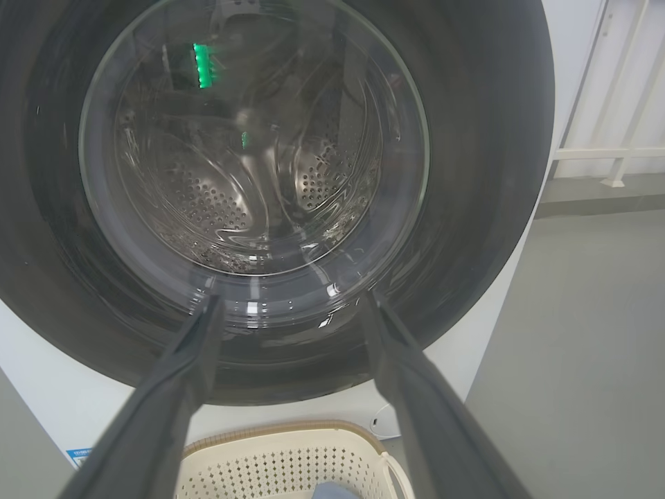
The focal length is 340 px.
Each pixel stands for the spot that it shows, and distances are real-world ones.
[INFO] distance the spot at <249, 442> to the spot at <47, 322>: 288 mm
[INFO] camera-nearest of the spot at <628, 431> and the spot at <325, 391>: the spot at <325, 391>
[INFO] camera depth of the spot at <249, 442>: 440 mm
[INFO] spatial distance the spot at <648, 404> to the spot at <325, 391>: 646 mm
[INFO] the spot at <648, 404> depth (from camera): 643 mm
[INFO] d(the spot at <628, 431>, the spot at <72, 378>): 834 mm
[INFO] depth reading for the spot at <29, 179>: 228 mm
